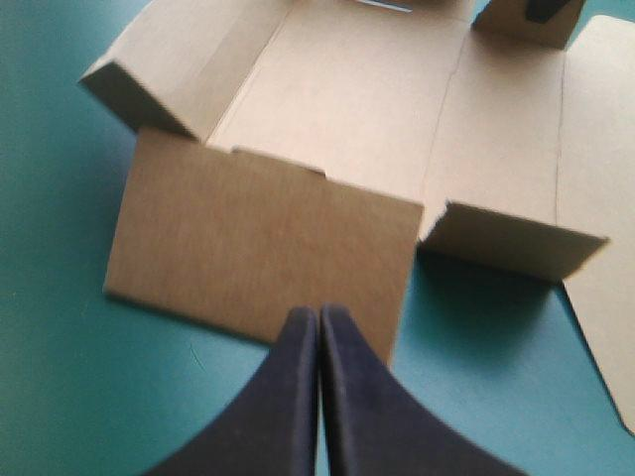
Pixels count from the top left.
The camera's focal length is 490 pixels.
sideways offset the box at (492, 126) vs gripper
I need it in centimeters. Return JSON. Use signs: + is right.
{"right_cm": 14.3}
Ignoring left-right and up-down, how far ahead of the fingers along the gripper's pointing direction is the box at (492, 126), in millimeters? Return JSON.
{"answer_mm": 288}
